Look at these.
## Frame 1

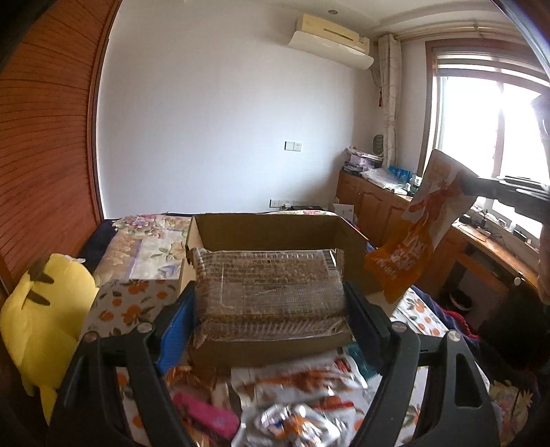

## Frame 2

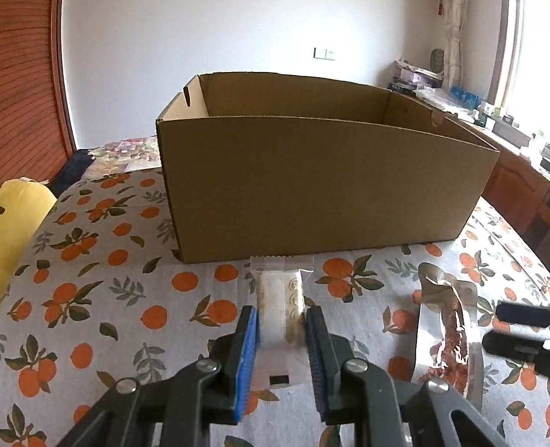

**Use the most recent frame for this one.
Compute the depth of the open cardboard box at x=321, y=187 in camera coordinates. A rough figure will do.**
The open cardboard box at x=321, y=187 sits about 19 cm away.

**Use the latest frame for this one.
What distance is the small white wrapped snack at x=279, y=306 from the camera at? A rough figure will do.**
The camera is 12 cm from the small white wrapped snack at x=279, y=306.

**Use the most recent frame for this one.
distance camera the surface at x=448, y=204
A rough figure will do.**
About 23 cm.

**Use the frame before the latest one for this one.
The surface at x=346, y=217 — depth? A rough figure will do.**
Somewhere near 204 cm.

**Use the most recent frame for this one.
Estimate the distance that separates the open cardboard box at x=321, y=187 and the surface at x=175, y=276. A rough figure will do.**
About 13 cm, straight-line.

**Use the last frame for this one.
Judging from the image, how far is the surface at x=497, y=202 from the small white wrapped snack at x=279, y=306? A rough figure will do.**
Just about 155 cm.

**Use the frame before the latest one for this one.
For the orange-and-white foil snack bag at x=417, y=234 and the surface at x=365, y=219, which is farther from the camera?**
The farther one is the surface at x=365, y=219.

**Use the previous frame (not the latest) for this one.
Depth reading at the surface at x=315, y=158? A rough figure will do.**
Approximately 208 cm.

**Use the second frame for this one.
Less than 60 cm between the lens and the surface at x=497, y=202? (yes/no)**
No.

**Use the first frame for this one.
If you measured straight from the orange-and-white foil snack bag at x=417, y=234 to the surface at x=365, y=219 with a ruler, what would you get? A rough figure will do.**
184 cm or so.

